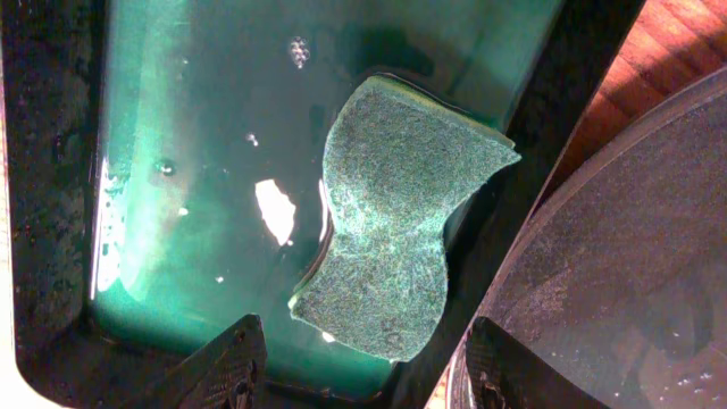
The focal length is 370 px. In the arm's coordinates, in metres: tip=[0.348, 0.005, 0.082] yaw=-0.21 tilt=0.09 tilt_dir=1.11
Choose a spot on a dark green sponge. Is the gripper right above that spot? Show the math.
Dark green sponge: at (397, 216)
Where the gripper would land: (361, 229)
Error right in the picture ≈ 0.015 m
Error up in the picture ≈ 0.006 m
Picture right, in the arm's axes = (cos(yaw), sin(yaw)) = (cos(-0.21), sin(-0.21)) = (0.978, -0.208)
Picture up, in the arm's axes = (-sin(yaw), cos(yaw)) = (0.208, 0.978)
Move = error right · picture right + error up · picture up = 0.015 · (0.978, -0.208) + 0.006 · (0.208, 0.978) = (0.016, 0.003) m
Target = tip + move = (0.348, 0.005) + (0.016, 0.003) = (0.364, 0.008) m
Distance to move = √(0.016² + 0.003²) = 0.016 m
Lined up (within 0.02 m)? 0.016 < 0.02, so yes
